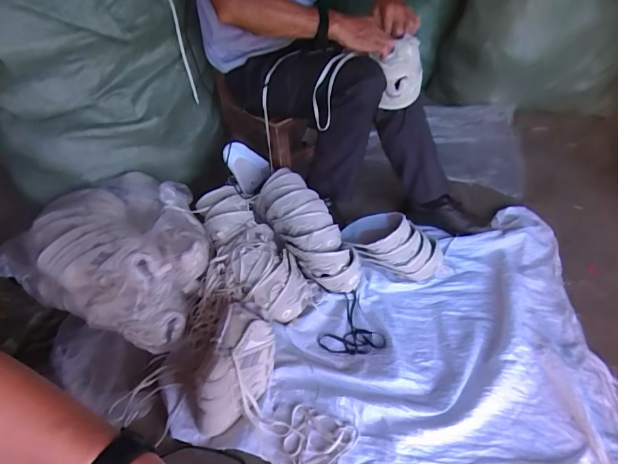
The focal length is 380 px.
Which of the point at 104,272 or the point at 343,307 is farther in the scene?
the point at 343,307

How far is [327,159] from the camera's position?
36.96 inches

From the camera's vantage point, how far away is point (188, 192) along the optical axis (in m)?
1.033

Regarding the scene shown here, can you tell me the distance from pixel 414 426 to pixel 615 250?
2.376 feet

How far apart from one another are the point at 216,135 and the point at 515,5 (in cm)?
95.5

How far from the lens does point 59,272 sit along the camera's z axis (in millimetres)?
808

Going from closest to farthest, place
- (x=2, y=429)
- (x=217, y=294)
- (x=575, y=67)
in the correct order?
(x=2, y=429)
(x=217, y=294)
(x=575, y=67)

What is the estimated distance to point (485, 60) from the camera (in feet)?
4.209

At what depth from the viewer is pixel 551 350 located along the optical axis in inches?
34.35

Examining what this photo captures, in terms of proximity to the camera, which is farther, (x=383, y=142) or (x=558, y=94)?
(x=558, y=94)

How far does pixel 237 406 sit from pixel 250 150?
660 mm

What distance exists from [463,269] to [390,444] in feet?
1.648

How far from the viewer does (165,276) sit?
33.57 inches

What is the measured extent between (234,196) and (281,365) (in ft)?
1.468

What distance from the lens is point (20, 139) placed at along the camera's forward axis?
3.007 ft

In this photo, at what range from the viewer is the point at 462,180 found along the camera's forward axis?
4.110 feet

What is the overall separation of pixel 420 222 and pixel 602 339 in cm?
50.6

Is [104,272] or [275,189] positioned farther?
[275,189]

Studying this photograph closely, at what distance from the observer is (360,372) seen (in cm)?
85.2

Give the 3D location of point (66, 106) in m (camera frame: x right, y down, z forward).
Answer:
(-0.572, -0.296, 0.904)

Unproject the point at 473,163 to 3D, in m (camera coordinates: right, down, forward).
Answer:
(0.561, -0.234, 1.308)

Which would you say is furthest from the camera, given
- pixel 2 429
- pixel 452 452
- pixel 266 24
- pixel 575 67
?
pixel 575 67

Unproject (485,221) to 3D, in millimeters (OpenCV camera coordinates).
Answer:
(509, -31, 1108)
